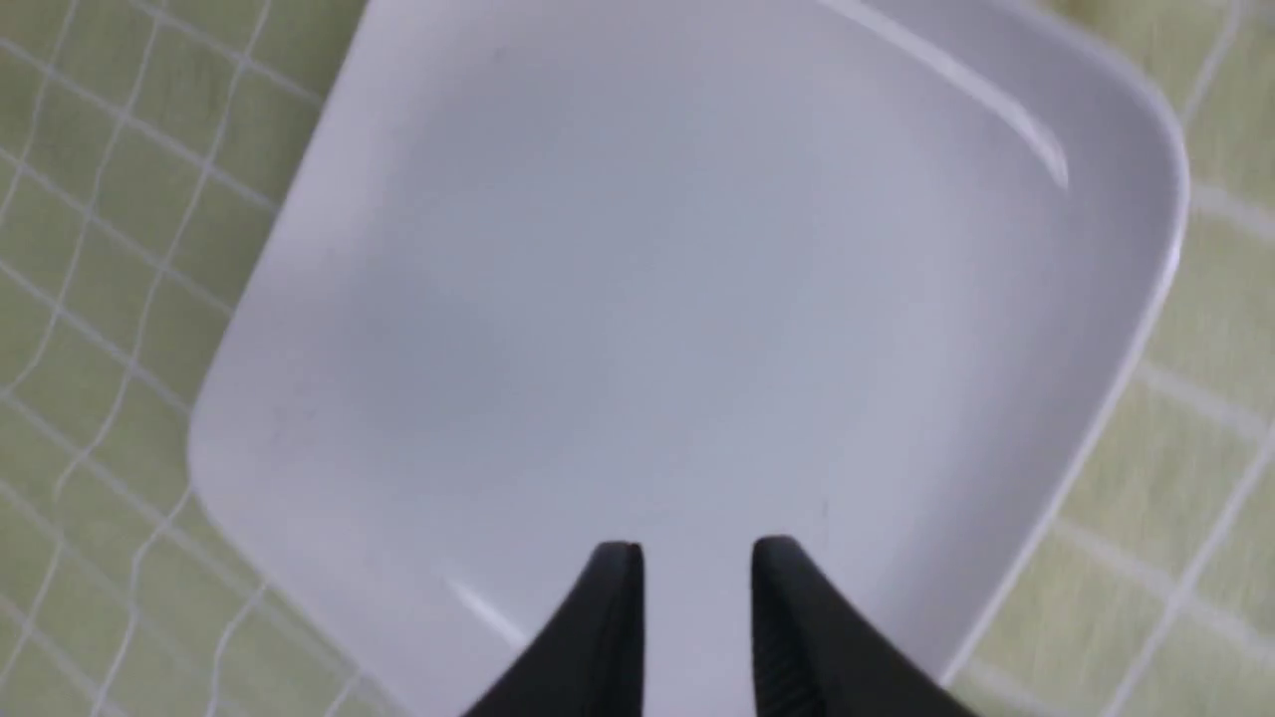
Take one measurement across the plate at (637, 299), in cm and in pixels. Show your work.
Actual size ≈ 28.2 cm
Edges: (215, 358), (1130, 358)
Apparent size = 1130 - 215 = 915 px
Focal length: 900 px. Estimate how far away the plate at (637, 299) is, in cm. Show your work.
Distance = focal length * actual size / apparent size = 900 * 28.2 / 915 = 27.7 cm
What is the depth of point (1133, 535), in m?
0.228
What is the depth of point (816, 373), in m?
0.252
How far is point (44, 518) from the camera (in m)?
0.379
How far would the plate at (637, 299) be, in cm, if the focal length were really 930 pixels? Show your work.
Distance = focal length * actual size / apparent size = 930 * 28.2 / 915 = 28.7 cm
